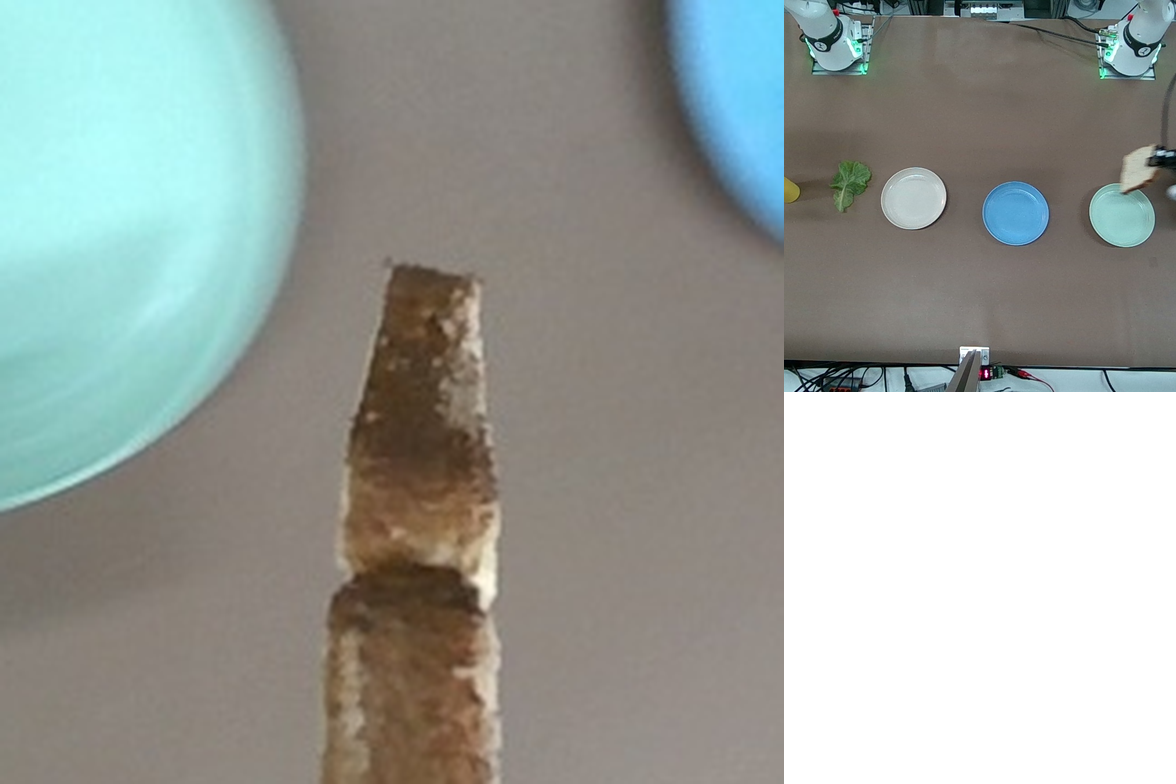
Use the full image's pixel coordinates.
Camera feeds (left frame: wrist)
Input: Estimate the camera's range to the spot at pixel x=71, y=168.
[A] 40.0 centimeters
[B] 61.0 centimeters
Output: A
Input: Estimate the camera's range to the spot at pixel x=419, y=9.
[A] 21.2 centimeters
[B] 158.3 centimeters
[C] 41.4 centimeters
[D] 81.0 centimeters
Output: C
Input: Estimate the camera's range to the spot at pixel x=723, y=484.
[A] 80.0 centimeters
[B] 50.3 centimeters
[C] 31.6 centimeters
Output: B
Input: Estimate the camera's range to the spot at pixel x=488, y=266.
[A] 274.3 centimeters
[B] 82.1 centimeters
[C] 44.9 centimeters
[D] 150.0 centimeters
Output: C
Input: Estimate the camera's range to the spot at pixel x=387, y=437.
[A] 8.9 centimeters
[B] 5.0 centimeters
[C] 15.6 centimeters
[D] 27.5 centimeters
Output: C
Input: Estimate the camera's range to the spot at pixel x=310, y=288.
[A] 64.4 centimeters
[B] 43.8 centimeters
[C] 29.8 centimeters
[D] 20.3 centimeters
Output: B
